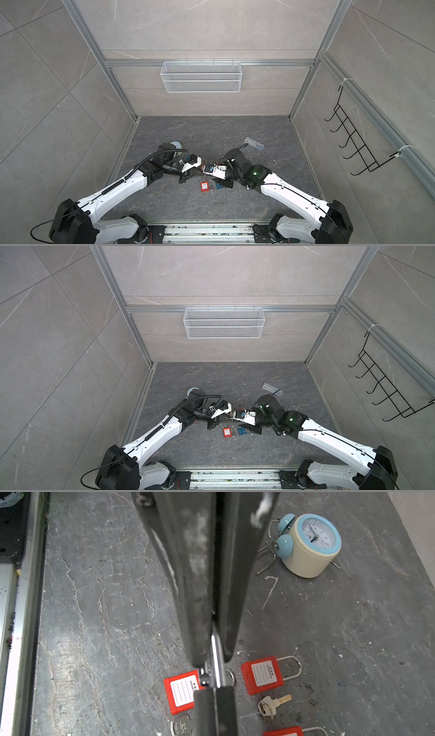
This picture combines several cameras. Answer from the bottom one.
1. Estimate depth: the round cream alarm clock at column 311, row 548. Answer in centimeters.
Depth: 32.6 centimeters.
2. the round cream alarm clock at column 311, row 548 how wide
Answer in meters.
0.103 meters or so.
